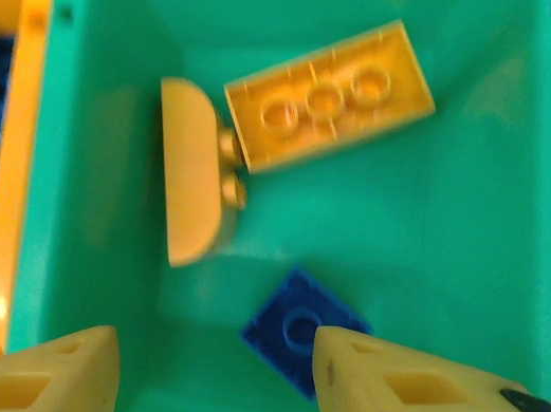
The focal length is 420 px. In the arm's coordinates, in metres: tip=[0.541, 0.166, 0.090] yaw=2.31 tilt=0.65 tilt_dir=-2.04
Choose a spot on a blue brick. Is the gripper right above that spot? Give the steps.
Blue brick: pixel (280, 334)
Spot straight below the gripper: (256, 313)
Offset right in the image: about 0.007 m
Offset up in the image: about -0.007 m
Image right, in the arm's axes = (cos(yaw), sin(yaw)) = (cos(2.31), sin(2.31)) = (-0.674, 0.739)
Image up, in the arm's axes = (-sin(yaw), cos(yaw)) = (-0.739, -0.674)
Move = offset right * image right + offset up * image up = 0.007 * (-0.674, 0.739) + (-0.007) * (-0.739, -0.674) = (0.000, 0.010) m
New position = tip + move = (0.541, 0.166) + (0.000, 0.010) = (0.541, 0.176) m
Distance to move = sqrt(0.000^2 + 0.010^2) = 0.010 m
Lined up (within 0.02 m)? 0.010 < 0.02, so yes
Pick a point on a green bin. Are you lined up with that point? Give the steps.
Green bin: pixel (423, 222)
Spot straight below the gripper: (256, 313)
Offset right in the image: about 0.059 m
Offset up in the image: about 0.032 m
Image right, in the arm's axes = (cos(yaw), sin(yaw)) = (cos(2.31), sin(2.31)) = (-0.674, 0.739)
Image up, in the arm's axes = (-sin(yaw), cos(yaw)) = (-0.739, -0.674)
Move = offset right * image right + offset up * image up = 0.059 * (-0.674, 0.739) + 0.032 * (-0.739, -0.674) = (-0.063, 0.022) m
New position = tip + move = (0.541, 0.166) + (-0.063, 0.022) = (0.478, 0.188) m
Distance to move = sqrt((-0.063)^2 + 0.022^2) = 0.067 m
Lined up (within 0.02 m)? 0.067 >= 0.02, so no
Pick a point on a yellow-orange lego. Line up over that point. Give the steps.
Yellow-orange lego: pixel (360, 88)
Spot straight below the gripper: (256, 313)
Offset right in the image: about 0.038 m
Offset up in the image: about 0.074 m
Image right, in the arm's axes = (cos(yaw), sin(yaw)) = (cos(2.31), sin(2.31)) = (-0.674, 0.739)
Image up, in the arm's axes = (-sin(yaw), cos(yaw)) = (-0.739, -0.674)
Move = offset right * image right + offset up * image up = 0.038 * (-0.674, 0.739) + 0.074 * (-0.739, -0.674) = (-0.080, -0.022) m
New position = tip + move = (0.541, 0.166) + (-0.080, -0.022) = (0.461, 0.144) m
Distance to move = sqrt((-0.080)^2 + (-0.022)^2) = 0.083 m
Lined up before moving (within 0.02 m)? 0.083 >= 0.02, so no
